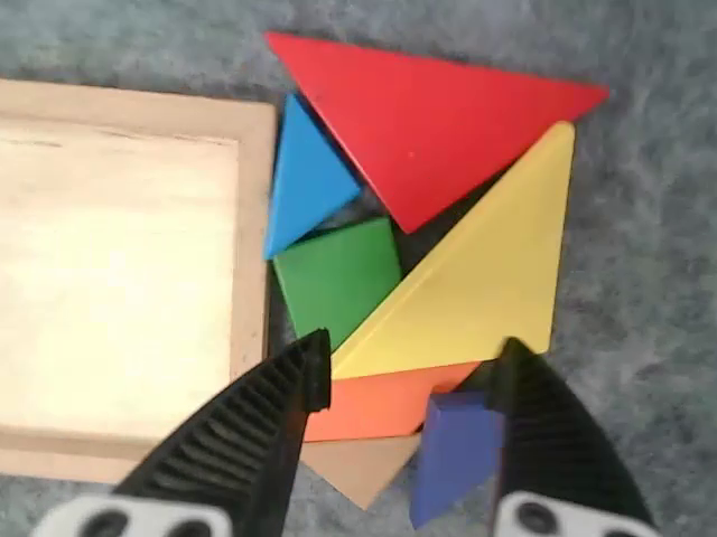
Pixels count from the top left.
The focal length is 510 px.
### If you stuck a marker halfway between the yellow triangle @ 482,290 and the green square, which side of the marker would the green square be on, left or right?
left

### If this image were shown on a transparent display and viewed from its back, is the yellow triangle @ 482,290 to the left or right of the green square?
left

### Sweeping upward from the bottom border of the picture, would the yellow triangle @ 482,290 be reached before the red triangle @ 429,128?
yes

